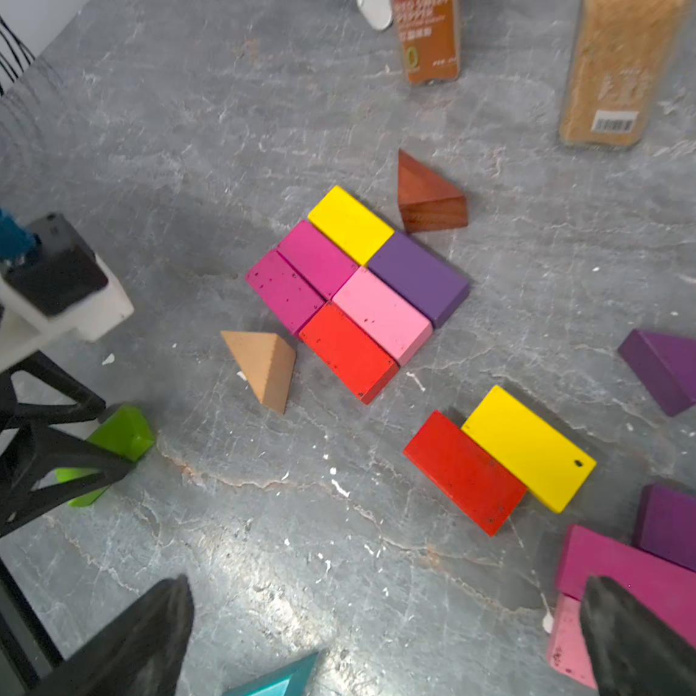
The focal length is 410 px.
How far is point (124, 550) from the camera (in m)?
0.257
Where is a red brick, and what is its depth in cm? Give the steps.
Position in the image: (450, 458)
Edges: (446, 493), (484, 450)
Size in the image = sqrt((484 - 446)^2 + (493 - 450)^2) = 57 px
Physical size: about 2.9 cm
Distance from the camera = focal length * physical size / size in the image = 410 * 2.9 / 57 = 20.9 cm
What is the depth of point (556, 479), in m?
0.201
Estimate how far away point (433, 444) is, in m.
0.220
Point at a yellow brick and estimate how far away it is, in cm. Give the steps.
Position in the image: (511, 433)
Edges: (510, 471), (547, 423)
Size in the image = sqrt((547 - 510)^2 + (471 - 423)^2) = 61 px
Physical size: about 3.0 cm
Distance from the camera = focal length * physical size / size in the image = 410 * 3.0 / 61 = 20.2 cm
